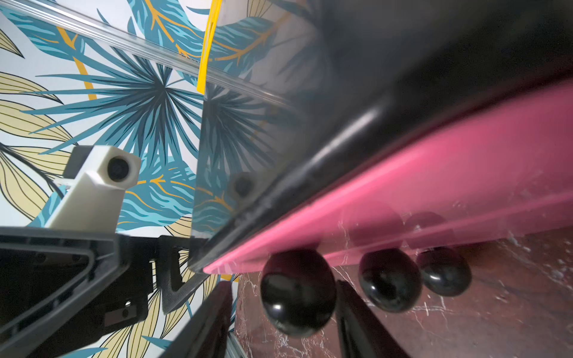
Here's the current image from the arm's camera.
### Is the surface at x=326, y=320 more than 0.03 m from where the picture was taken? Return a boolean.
true

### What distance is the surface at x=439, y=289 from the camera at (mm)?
123 mm

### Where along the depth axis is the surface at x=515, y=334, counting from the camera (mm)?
128 mm

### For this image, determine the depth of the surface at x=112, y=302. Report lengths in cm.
16.3 cm

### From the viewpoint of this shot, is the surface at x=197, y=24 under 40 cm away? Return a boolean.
false

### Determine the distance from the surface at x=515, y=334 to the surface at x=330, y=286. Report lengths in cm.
15.1 cm

